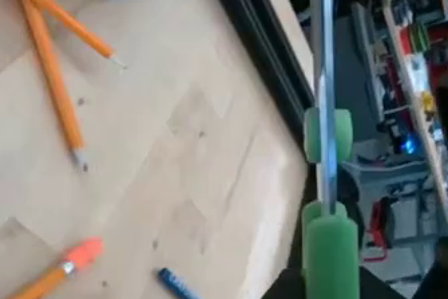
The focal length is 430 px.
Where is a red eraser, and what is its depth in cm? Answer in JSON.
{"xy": [86, 251], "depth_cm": 24.2}
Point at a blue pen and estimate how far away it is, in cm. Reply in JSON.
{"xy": [175, 284], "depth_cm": 29.8}
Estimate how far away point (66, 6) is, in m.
0.257
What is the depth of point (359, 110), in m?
1.826
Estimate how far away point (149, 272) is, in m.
0.284
